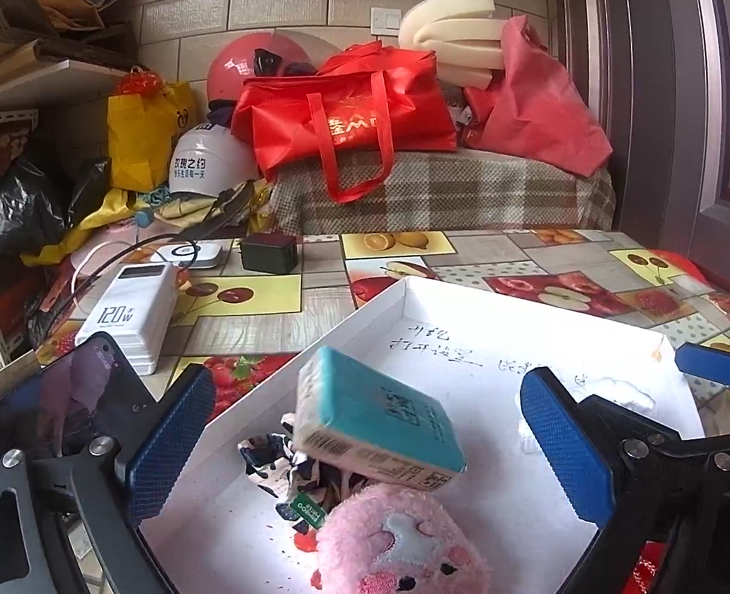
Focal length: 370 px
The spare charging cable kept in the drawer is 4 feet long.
Question: Okay, how far behind the point at pixel x=492, y=309 does the black charger at pixel x=270, y=251 sit?
Answer: 0.129 m

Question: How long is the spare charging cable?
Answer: 4 feet

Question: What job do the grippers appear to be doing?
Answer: Picking up or sorting small items

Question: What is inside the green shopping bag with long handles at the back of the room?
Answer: The shopping bag with long handles is red, not green, and its contents can't be seen.

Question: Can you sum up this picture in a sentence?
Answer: Two blue-padded grippers reach over a shallow white box holding a few small items, on a table with a fruit-patterned cover in a cluttered room.

